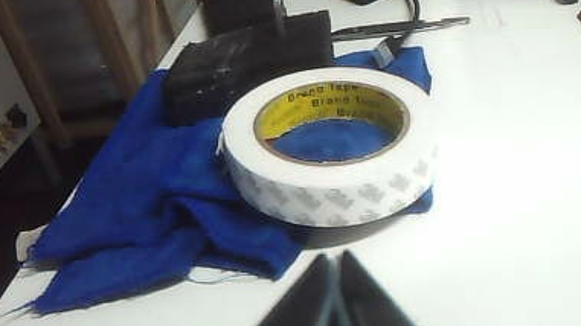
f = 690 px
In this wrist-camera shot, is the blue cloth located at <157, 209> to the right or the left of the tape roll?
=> left
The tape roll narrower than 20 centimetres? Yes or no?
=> yes
